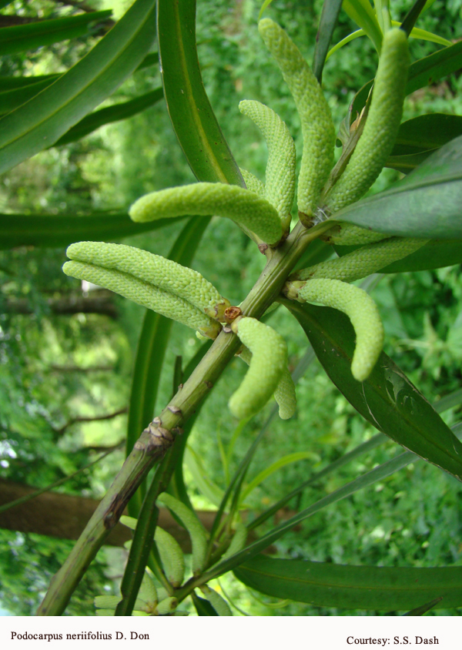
How wide is the green stem at (x=172, y=420), so I know how far to open the claw? roughly 0.5 cm
Checking: how far is the elongated yellow-green cone at (x=307, y=114) from my camera right now? roughly 9.7 cm
How long does the elongated yellow-green cone at (x=307, y=114) measure from end to end? roughly 3.6 cm
Depth reading at the green stem at (x=172, y=420)? roughly 10.8 cm
How long would a straight line from the elongated yellow-green cone at (x=307, y=114) to the green stem at (x=172, y=420) be? roughly 6.4 cm
